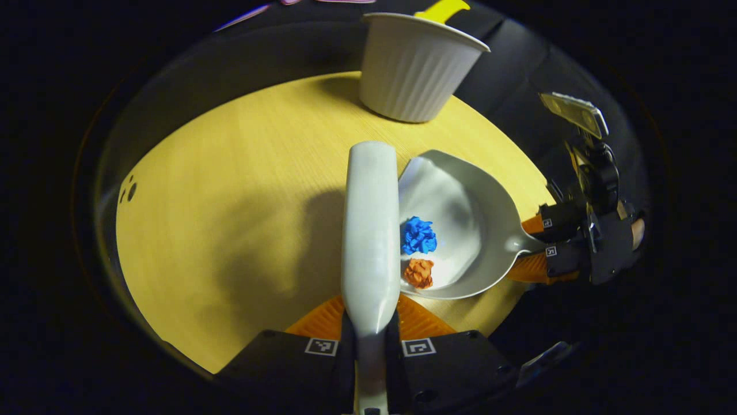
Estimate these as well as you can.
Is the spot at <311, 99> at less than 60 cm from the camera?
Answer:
Yep
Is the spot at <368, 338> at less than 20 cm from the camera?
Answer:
Yep
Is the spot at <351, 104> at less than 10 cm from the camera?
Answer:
Nope
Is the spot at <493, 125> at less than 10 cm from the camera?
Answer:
Nope
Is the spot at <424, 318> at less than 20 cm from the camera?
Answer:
Yep
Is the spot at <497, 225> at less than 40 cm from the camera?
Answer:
Yep
